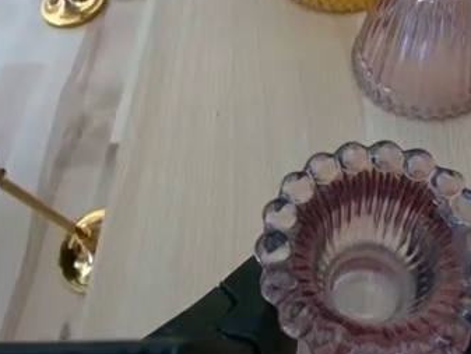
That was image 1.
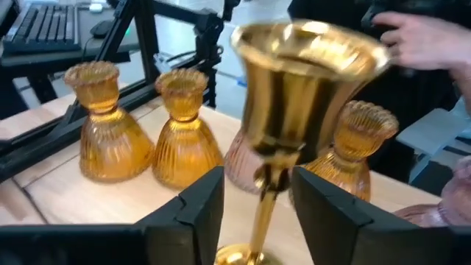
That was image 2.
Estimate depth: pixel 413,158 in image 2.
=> It's 76.2 cm away.
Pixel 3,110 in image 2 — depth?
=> About 65.1 cm.
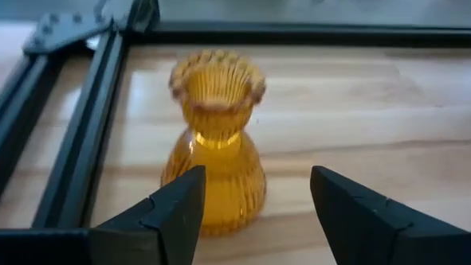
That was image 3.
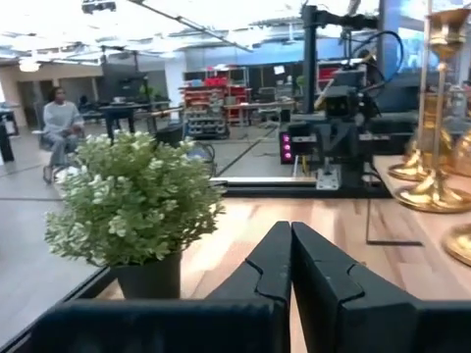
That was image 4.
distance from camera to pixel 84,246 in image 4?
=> 30.4 cm.
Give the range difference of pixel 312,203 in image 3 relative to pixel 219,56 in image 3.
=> 6.1 cm more distance.
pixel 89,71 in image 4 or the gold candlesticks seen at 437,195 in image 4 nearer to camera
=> The gold candlesticks seen at 437,195 in image 4 sits closer.
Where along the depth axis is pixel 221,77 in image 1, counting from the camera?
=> About 21.3 cm from the camera.
